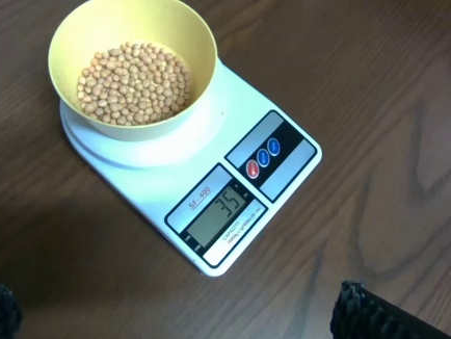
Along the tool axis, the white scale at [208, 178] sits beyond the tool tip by 18 cm.
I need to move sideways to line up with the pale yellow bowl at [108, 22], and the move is 6 cm to the left.
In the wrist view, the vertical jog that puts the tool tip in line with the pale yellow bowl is 7 cm up.
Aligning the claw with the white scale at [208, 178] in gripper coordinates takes 2 cm to the right and 4 cm down.
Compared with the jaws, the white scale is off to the right.
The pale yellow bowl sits 27 cm from the camera.
